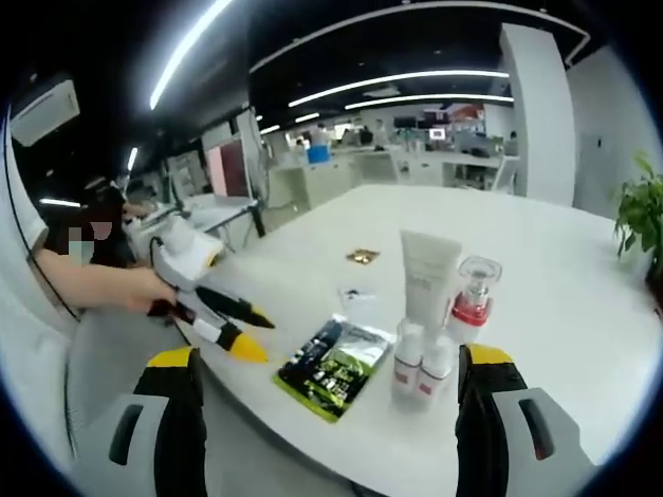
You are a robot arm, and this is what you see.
### Is the tube located at (428,273) less than 24 centimetres out from the lens?
Yep

### I need to know which is nearer the camera, pixel (326,256) or the pack located at (335,368).
pack located at (335,368)

### i need the depth for the red-collared bottle located at (474,292)
Answer in centimeters.
16.4

### Please verify whether the lens is less than 20 centimetres from pixel (305,327).
Nope

### Can you tell how far pixel (476,198) is from the camera (centimeters)?
82.7

### Work out how far pixel (289,210) is from the camera's viewpoint. Answer in centimeters.
366.5

